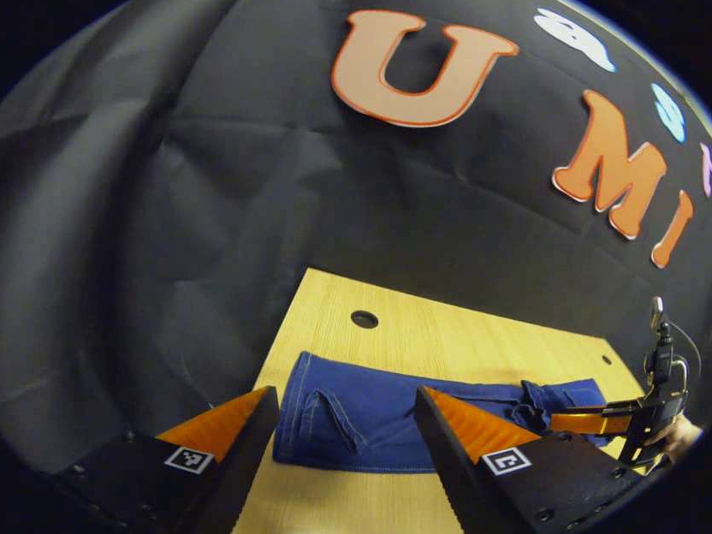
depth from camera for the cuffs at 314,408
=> 11.6 inches.
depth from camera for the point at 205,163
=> 17.9 inches.
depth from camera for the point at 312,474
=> 8.2 inches.
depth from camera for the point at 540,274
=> 23.3 inches.
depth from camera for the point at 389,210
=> 22.7 inches.
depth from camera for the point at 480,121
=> 16.2 inches.
